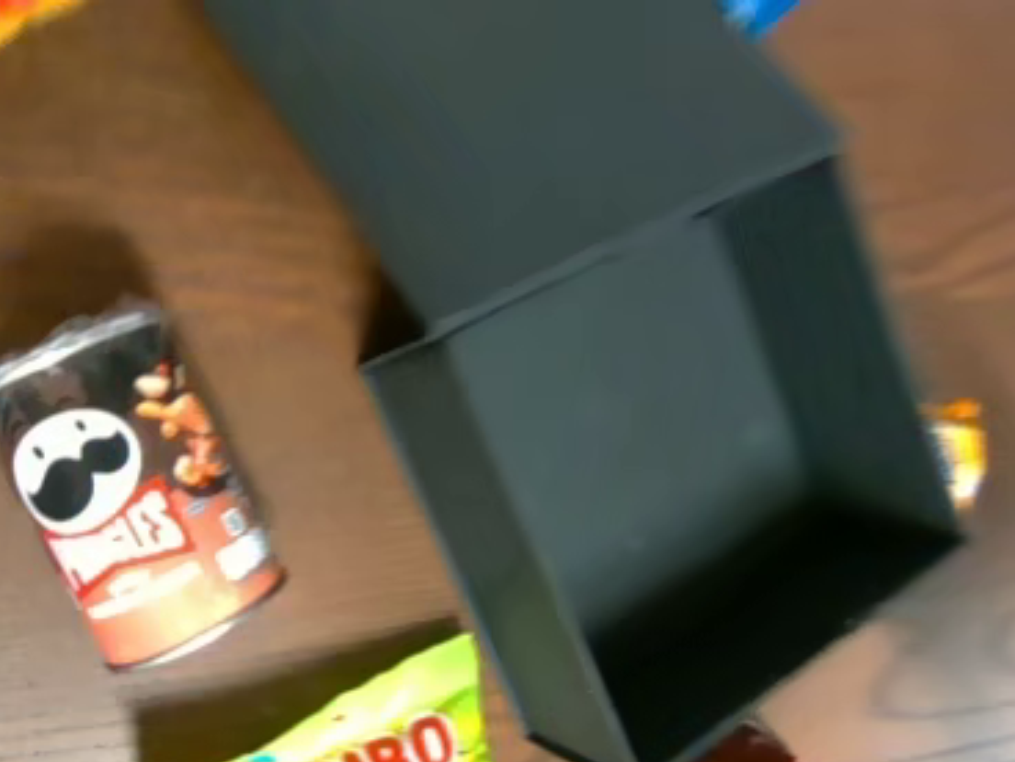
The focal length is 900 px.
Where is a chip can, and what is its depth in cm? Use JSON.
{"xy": [89, 412], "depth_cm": 26.8}
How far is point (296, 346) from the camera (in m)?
0.36
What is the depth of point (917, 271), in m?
0.48
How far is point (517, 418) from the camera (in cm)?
39.1
